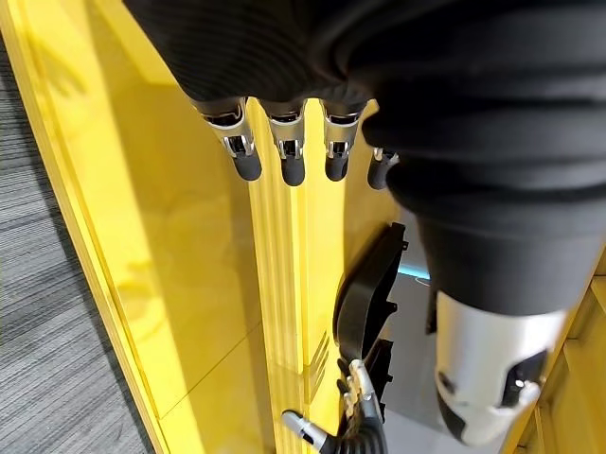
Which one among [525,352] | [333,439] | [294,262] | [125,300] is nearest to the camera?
[525,352]

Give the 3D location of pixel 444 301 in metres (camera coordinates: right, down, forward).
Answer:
(0.030, 0.013, 0.066)

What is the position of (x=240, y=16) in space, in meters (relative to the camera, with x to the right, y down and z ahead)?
(-0.014, -0.046, 0.060)

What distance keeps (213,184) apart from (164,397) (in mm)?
389

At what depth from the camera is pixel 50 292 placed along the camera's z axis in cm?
49.2

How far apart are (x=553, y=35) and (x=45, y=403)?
74.4cm

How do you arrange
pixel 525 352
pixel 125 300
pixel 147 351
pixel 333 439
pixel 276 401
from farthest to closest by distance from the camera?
pixel 147 351, pixel 125 300, pixel 276 401, pixel 333 439, pixel 525 352

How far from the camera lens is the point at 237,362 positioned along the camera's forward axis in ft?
2.30

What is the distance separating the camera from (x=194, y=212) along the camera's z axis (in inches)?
20.16

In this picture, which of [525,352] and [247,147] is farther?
[247,147]

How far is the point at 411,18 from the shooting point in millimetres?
45

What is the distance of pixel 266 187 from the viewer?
20.3 cm

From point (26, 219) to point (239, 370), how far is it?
0.51 meters

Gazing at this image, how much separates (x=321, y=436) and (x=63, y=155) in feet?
1.33

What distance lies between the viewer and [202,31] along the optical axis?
66 mm

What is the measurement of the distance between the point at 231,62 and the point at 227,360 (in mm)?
692

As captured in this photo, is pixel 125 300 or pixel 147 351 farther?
pixel 147 351

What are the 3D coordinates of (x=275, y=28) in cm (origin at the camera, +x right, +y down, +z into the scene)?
(-0.7, -4.4, 6.1)

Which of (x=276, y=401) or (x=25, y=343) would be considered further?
(x=25, y=343)

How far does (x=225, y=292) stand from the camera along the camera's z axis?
0.62 m

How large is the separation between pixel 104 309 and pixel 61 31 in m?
0.34

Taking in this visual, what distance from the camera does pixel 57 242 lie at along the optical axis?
488 mm

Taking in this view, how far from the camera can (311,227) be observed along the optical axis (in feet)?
0.75
